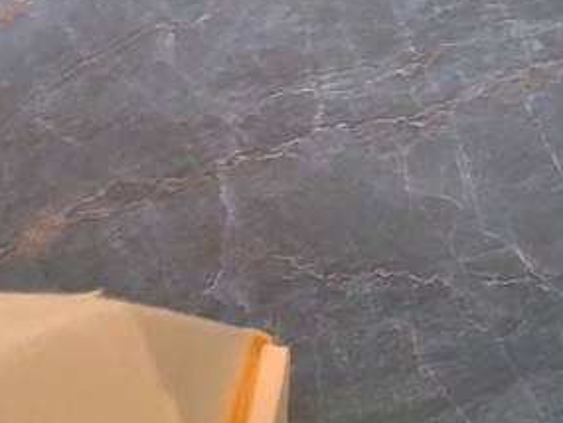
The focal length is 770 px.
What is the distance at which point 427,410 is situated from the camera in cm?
20.1

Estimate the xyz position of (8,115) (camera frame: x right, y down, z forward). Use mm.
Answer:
(-96, -34, 264)

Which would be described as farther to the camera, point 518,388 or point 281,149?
point 281,149

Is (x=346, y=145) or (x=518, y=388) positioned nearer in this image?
(x=518, y=388)

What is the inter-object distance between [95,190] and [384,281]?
9.5 centimetres

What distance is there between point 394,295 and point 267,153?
0.060 metres

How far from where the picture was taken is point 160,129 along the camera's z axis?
0.827 feet

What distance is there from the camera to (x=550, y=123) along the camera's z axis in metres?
0.234

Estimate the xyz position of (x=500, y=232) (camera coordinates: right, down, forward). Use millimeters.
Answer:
(59, 6, 221)

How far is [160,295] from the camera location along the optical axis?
22.5 centimetres

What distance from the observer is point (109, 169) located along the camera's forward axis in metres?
0.248

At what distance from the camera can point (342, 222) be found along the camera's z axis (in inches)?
8.98

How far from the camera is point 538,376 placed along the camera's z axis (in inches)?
7.93

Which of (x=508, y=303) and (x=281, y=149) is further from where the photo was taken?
(x=281, y=149)

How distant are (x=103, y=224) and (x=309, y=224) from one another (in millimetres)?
64

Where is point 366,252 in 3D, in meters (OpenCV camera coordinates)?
(0.023, 0.012, 0.223)

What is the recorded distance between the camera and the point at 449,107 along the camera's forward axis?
0.791ft

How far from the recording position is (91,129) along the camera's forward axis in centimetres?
25.6

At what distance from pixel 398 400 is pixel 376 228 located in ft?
0.162

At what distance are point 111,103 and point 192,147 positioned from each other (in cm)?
3.6

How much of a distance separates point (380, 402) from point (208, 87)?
4.58 inches
